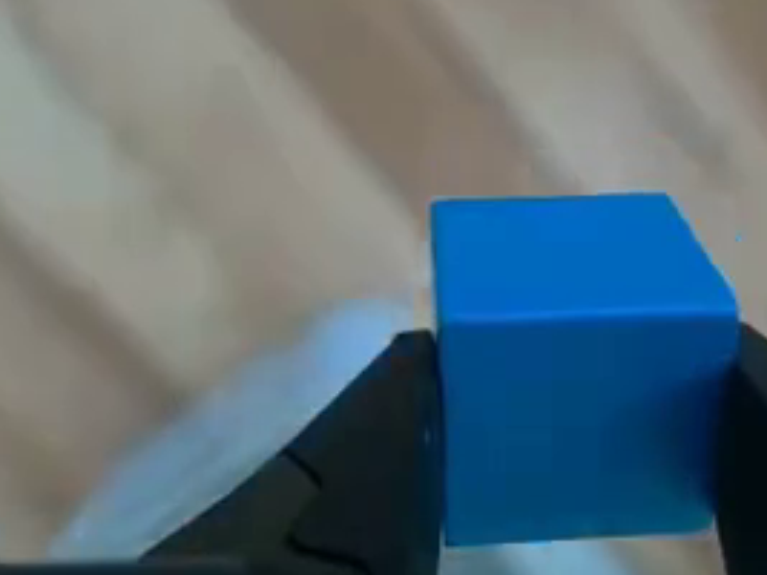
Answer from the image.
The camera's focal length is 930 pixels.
gripper opening for the small blue cube near (584,297):
0.029 m.
the small blue cube near (584,297) depth:
0.095 m.
